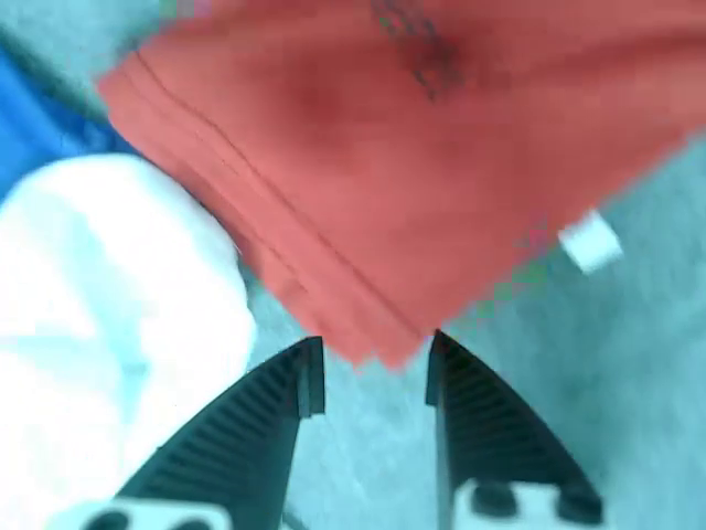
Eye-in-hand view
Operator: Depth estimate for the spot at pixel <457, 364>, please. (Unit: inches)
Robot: about 4.7 inches
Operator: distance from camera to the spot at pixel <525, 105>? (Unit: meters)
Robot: about 0.167 meters
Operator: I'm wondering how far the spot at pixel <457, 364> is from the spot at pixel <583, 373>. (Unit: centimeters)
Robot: about 12.2 centimeters
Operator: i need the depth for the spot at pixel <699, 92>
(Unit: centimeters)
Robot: about 16.2 centimeters
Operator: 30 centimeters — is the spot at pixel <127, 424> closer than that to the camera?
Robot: yes
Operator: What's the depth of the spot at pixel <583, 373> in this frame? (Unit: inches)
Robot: about 8.5 inches
